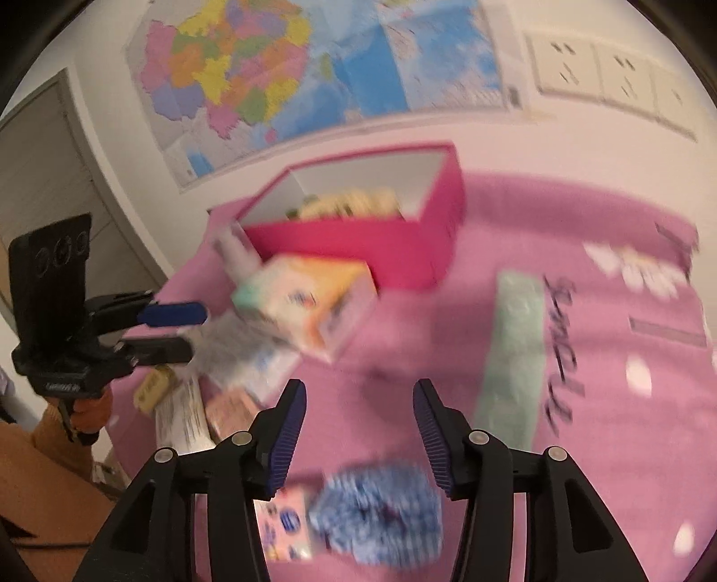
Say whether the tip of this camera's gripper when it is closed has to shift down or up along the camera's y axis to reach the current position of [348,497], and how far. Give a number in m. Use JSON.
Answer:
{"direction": "down", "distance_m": 0.079}

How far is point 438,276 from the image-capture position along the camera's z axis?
26.3 centimetres

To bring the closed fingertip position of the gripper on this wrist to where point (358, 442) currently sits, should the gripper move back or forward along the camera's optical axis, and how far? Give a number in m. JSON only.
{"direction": "forward", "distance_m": 0.064}

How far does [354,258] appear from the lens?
0.895 ft

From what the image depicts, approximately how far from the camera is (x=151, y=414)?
26.6cm

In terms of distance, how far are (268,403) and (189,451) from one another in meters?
0.092

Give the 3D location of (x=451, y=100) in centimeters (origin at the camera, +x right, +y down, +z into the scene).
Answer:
(11.8, -27.8, 26.3)

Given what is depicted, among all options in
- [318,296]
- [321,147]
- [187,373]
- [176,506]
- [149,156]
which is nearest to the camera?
[176,506]

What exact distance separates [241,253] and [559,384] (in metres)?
0.335

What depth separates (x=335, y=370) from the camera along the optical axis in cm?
24.5

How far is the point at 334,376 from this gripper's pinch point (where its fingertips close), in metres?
0.115

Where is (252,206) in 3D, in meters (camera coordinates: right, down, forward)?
(-0.164, -0.165, 0.375)

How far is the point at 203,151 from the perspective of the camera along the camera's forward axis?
0.523 metres

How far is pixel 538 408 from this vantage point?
0.163 meters

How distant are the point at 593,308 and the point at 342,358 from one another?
248 mm

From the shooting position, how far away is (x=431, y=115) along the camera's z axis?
0.960 ft

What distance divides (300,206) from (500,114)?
1.184 feet

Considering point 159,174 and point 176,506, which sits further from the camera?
point 159,174

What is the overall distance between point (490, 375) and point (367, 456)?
4.37 inches

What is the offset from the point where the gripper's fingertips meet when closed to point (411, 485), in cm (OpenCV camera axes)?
(3.1, 6.9, 1.7)

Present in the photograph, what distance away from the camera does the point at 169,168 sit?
0.632m

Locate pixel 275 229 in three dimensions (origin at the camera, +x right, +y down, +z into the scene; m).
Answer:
(-0.095, -0.096, 0.290)

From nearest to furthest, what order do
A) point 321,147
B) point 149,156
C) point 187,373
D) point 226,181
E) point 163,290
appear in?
1. point 187,373
2. point 321,147
3. point 163,290
4. point 226,181
5. point 149,156

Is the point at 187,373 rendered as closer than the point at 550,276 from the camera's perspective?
No

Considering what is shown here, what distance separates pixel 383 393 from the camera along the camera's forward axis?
0.215 metres

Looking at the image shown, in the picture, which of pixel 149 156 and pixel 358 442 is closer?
pixel 358 442

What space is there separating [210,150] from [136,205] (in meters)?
0.919
